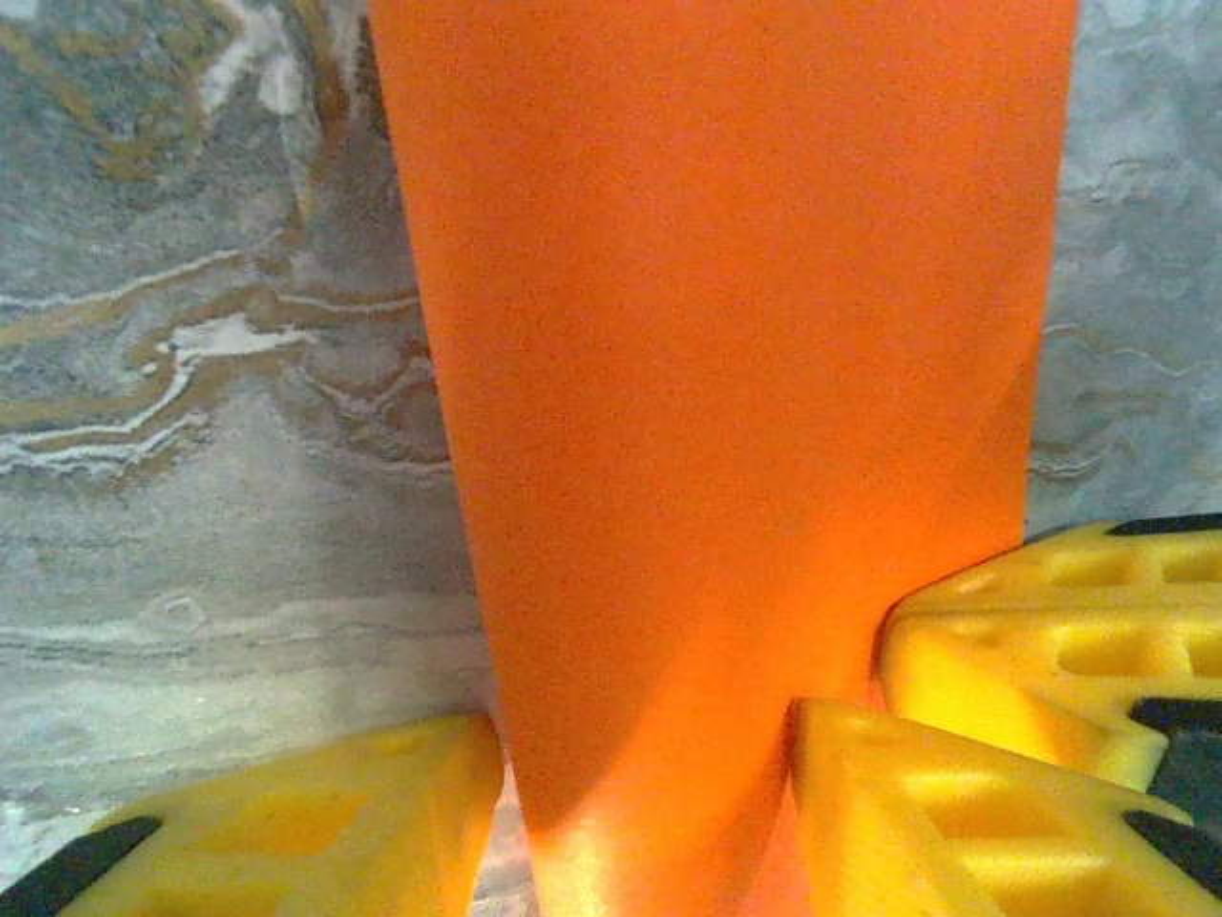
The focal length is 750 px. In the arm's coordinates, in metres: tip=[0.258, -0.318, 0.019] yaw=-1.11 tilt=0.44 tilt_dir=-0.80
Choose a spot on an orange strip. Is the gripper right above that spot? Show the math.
Orange strip: at (732, 243)
Spot straight below the gripper: (624, 732)
Offset right in the image ≈ 0.014 m
Offset up in the image ≈ 0.059 m
Image right, in the arm's axes = (cos(yaw), sin(yaw)) = (cos(-1.11), sin(-1.11)) = (0.445, -0.896)
Image up, in the arm's axes = (-sin(yaw), cos(yaw)) = (0.896, 0.445)
Move = offset right × image right + offset up × image up = 0.014 × (0.445, -0.896) + 0.059 × (0.896, 0.445) = (0.059, 0.014) m
Target = tip + move = (0.258, -0.318) + (0.059, 0.014) = (0.317, -0.304) m
Length of the move = √(0.059² + 0.014²) = 0.061 m
Lined up (within 0.02 m)? 0.061 ≥ 0.02, so no
